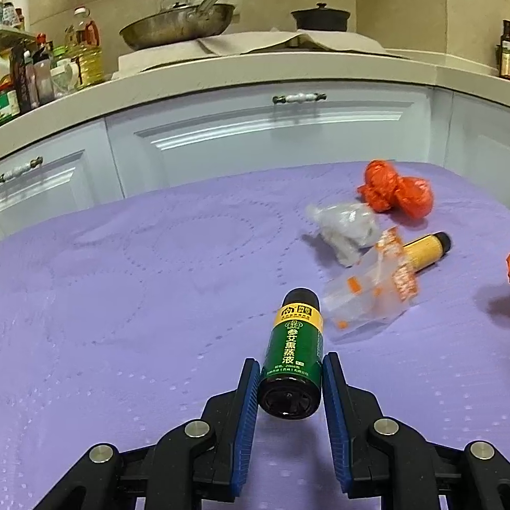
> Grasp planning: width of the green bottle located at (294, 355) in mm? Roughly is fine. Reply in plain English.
22 mm wide.
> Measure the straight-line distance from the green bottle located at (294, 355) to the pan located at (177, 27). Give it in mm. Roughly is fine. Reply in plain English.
They're about 814 mm apart.
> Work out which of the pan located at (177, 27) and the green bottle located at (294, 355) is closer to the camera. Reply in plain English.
That would be the green bottle.
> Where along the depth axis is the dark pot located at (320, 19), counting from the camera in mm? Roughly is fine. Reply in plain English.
Looks like 686 mm.
